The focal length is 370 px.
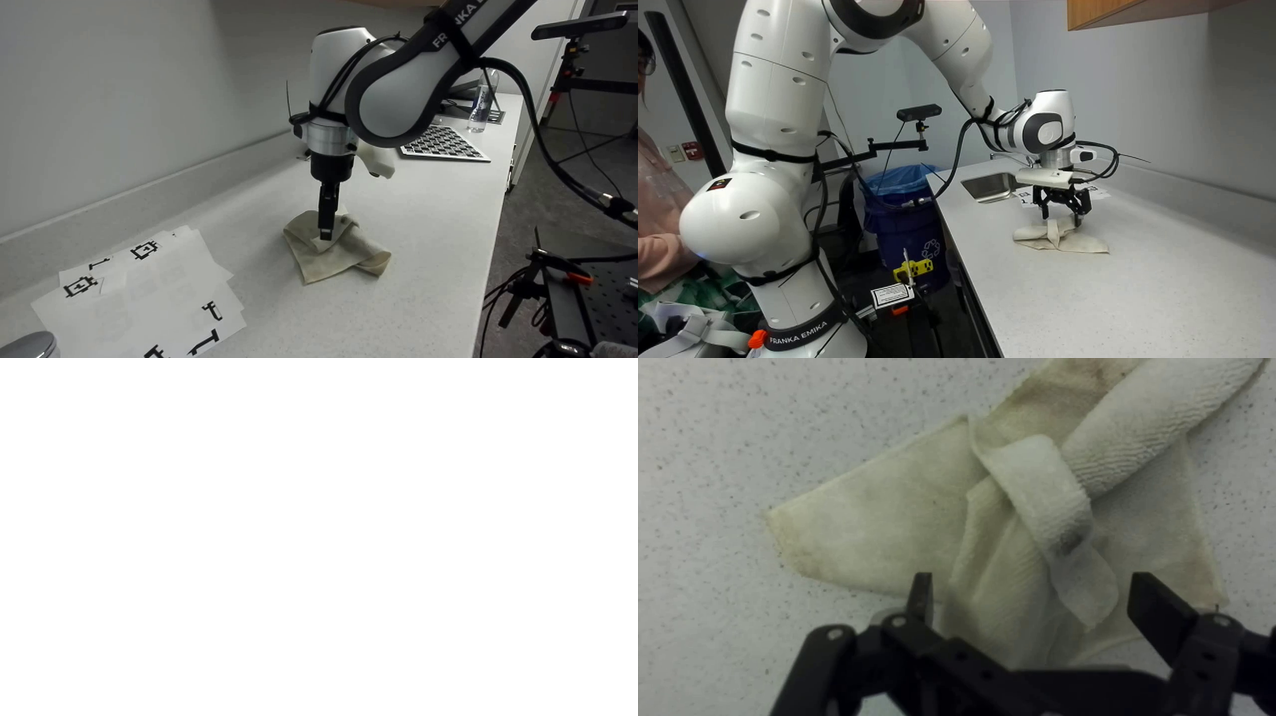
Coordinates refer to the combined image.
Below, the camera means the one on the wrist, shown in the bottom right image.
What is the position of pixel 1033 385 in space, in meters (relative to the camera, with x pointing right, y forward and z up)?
(0.034, 0.168, 0.070)

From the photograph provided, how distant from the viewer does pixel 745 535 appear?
19.6 cm

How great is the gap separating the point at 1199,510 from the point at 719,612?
0.889 ft

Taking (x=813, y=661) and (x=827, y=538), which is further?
(x=827, y=538)

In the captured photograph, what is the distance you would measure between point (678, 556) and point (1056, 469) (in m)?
0.204

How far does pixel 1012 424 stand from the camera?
0.175 meters

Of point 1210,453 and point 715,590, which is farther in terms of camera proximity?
point 715,590

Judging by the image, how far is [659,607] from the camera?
212mm

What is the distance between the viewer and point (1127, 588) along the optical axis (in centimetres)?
20.3

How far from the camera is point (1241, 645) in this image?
0.349ft

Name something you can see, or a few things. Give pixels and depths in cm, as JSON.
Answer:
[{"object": "cloth", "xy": [887, 512], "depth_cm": 18.9}]

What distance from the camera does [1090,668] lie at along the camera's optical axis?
9.7cm

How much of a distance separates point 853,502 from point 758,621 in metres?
0.097

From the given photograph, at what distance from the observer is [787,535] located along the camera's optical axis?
0.195m

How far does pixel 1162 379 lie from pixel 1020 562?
0.292 ft

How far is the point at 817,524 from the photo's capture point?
192 millimetres

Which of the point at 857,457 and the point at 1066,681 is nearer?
the point at 1066,681

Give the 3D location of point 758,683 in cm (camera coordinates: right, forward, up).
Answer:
(-12.6, 23.1, -9.2)
